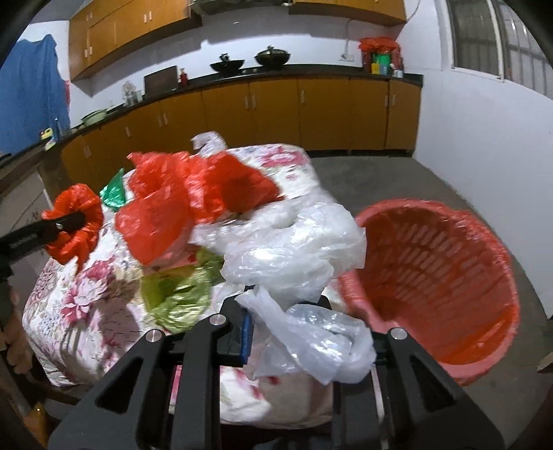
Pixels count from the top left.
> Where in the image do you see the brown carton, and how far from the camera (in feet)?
not in the image
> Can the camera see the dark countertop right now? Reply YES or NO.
YES
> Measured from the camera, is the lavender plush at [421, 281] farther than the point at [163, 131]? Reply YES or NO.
not found
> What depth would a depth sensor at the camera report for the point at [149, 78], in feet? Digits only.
5.1
